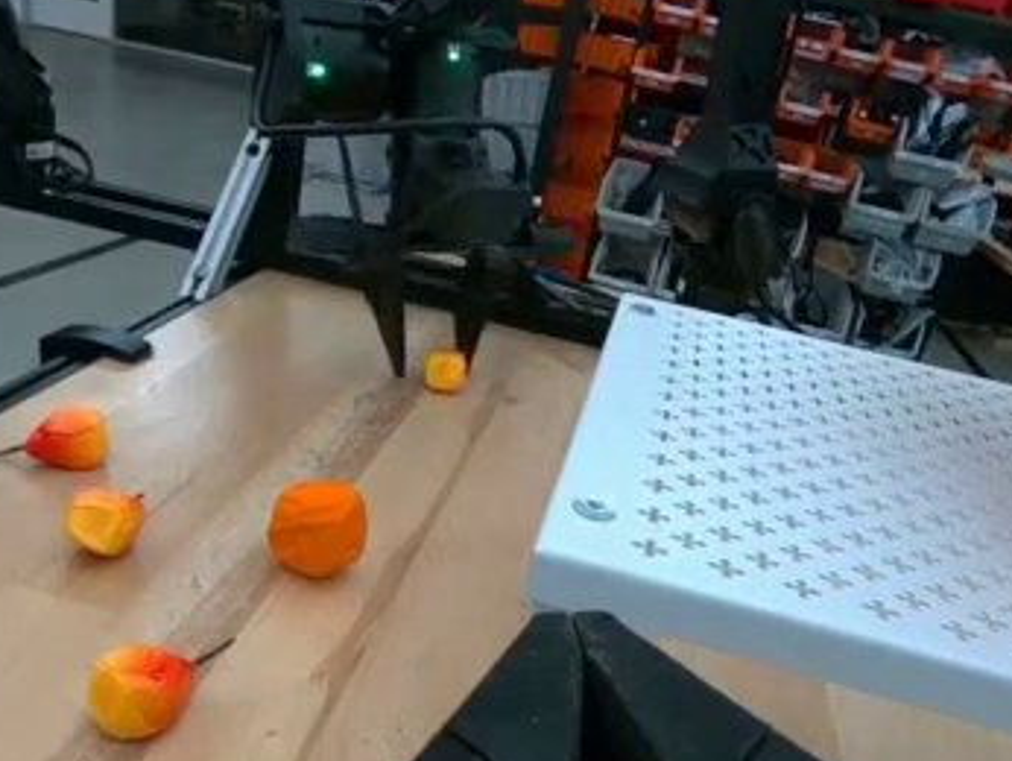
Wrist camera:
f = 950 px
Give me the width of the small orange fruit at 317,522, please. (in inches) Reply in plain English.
My estimate is 1.6 in.

